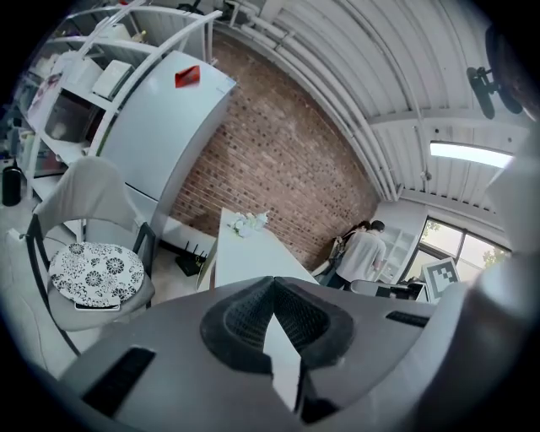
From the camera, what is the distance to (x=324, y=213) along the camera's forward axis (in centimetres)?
190.3

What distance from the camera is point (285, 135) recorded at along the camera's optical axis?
1343 millimetres

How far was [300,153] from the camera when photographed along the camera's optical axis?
147.9cm

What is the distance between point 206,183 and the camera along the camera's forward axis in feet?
3.881

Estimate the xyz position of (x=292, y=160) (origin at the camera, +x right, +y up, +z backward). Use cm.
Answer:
(24.4, 64.2, -146.6)

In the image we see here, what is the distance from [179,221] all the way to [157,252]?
1.332 feet

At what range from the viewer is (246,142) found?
1.214m

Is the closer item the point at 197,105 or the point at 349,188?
the point at 197,105

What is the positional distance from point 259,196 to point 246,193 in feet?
0.489

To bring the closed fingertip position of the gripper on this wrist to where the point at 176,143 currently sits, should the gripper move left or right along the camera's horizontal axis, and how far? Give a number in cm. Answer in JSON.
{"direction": "left", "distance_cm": 52.0}

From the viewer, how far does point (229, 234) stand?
2.125 ft

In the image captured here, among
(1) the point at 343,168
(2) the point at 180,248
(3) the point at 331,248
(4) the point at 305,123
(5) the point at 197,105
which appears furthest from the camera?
(3) the point at 331,248

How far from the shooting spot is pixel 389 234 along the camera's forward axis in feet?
6.838

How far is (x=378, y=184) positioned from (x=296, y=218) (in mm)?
1971

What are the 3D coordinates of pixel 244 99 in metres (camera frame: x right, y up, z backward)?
(-0.293, 1.207, -1.057)

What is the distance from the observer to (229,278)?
34.5 cm

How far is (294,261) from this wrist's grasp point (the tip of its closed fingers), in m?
0.821

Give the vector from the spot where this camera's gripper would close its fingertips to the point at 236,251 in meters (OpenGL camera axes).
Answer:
(-0.160, -0.111, -0.415)

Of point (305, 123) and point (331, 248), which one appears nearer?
point (305, 123)

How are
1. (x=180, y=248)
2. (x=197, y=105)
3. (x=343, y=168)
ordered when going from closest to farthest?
(x=197, y=105) → (x=180, y=248) → (x=343, y=168)

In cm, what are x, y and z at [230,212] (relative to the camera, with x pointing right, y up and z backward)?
(-38.3, 1.4, -114.8)

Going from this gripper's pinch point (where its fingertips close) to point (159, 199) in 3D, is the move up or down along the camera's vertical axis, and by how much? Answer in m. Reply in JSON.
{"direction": "up", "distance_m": 0.134}

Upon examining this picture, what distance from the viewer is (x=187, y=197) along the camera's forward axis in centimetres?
114.5

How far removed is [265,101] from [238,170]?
2.760 ft

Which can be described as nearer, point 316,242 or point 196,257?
point 196,257

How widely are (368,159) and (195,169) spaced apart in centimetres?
253.3

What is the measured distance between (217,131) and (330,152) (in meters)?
1.492
